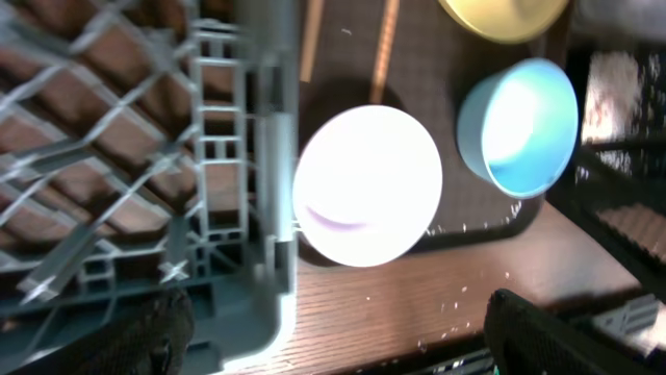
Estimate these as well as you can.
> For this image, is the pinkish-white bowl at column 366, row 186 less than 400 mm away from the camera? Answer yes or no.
yes
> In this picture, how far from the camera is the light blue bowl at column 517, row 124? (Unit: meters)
0.348 m
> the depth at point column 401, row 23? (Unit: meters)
0.280 m
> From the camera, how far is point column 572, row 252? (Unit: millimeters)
439 mm
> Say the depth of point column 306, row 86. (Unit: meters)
0.261 m
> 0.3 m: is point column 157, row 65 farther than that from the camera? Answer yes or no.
no
